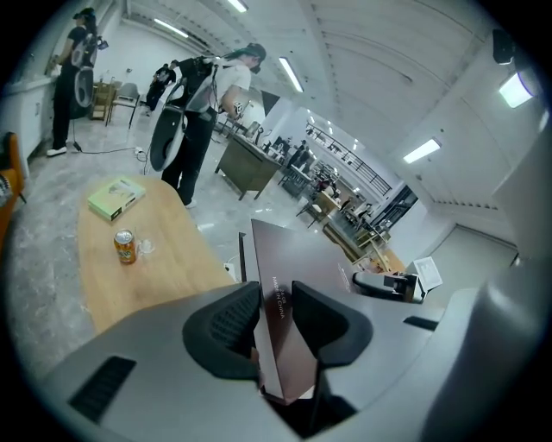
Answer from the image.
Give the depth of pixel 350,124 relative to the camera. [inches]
120.5

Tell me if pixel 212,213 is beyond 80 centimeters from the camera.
Yes.

